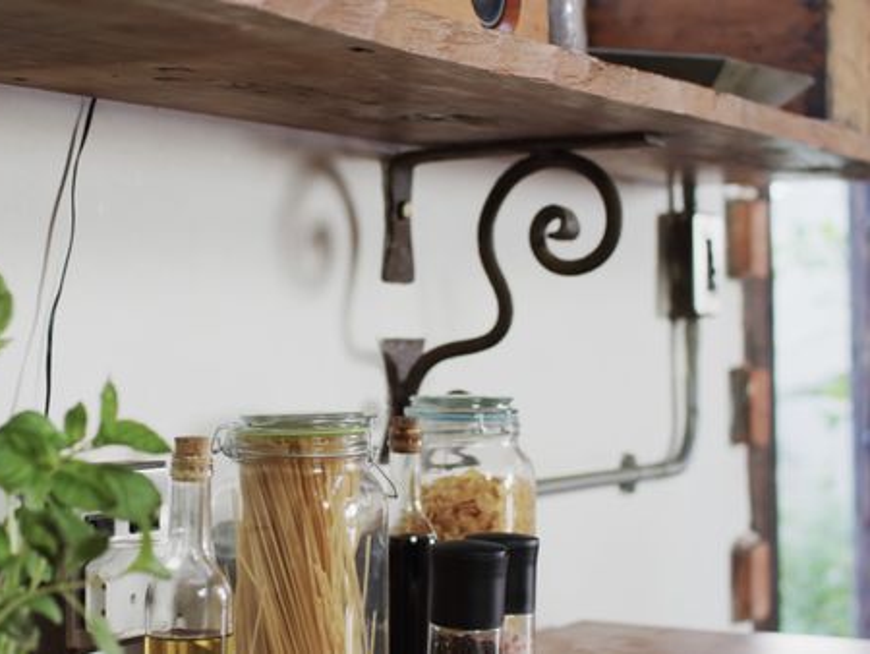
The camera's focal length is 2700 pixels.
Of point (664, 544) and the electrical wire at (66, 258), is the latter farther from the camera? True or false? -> False
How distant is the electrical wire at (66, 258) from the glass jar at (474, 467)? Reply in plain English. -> The straight-line distance between the glass jar at (474, 467) and the electrical wire at (66, 258) is 1.4 ft.
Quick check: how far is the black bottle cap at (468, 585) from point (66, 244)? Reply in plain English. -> The distance of the black bottle cap at (468, 585) from point (66, 244) is about 1.4 ft.
